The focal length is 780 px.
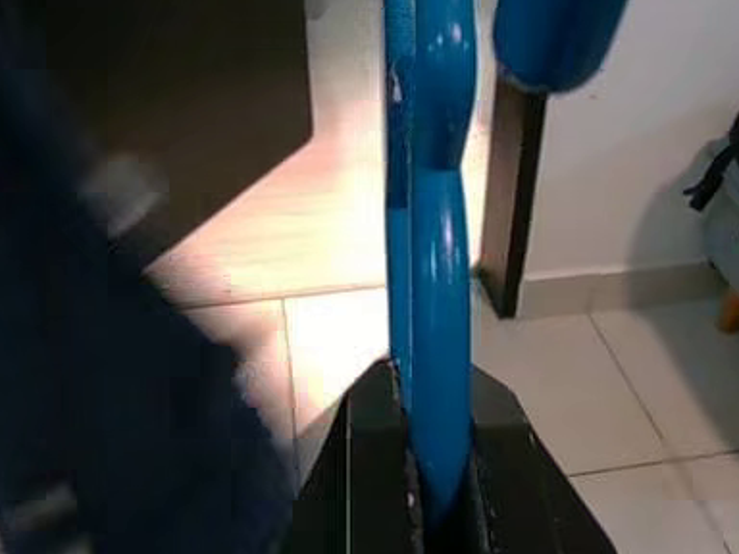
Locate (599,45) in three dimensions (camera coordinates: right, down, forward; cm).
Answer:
(2.3, -2.3, 7.7)

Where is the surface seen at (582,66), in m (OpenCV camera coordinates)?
(0.021, -0.021, 0.078)

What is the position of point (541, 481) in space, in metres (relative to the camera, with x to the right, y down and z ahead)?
(0.017, 0.020, 0.076)

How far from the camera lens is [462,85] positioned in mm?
82

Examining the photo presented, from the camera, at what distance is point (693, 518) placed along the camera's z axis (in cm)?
96.3

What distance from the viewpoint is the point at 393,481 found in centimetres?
7.3

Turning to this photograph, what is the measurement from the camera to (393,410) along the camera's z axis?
0.084 meters

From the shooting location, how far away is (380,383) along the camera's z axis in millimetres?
90

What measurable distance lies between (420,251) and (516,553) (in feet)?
0.100

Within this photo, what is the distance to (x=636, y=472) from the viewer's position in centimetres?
101.9

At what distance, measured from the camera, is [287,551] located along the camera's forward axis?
0.069m

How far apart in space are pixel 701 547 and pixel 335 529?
99.7 cm

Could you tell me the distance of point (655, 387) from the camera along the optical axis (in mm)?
1128

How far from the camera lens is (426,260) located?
0.080 metres
